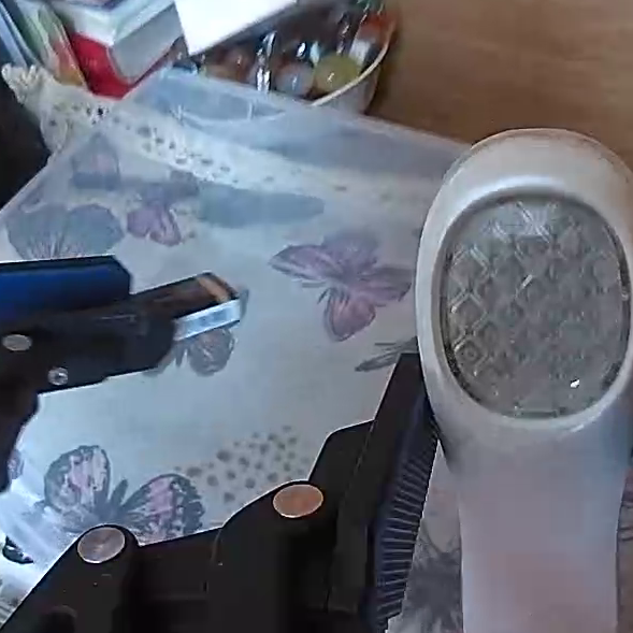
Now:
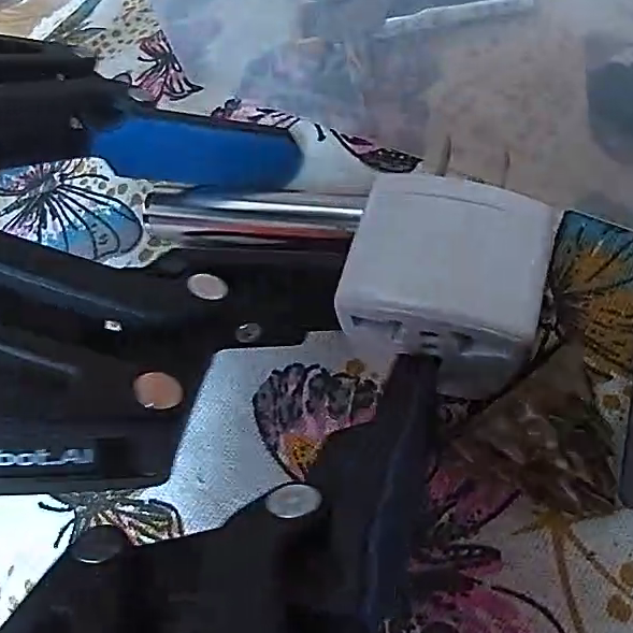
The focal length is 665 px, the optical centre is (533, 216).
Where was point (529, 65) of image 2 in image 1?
out of view
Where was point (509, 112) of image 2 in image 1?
out of view
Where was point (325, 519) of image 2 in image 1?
on the gripper
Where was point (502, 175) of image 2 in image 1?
out of view
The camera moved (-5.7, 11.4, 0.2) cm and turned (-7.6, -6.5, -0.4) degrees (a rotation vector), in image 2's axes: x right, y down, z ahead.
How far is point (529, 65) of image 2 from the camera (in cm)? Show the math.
Same point in image 1: out of view, so can't triangulate
Estimated depth: about 12.7 cm
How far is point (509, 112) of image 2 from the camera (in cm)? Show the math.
Same point in image 1: out of view, so can't triangulate
Estimated depth: about 14.2 cm
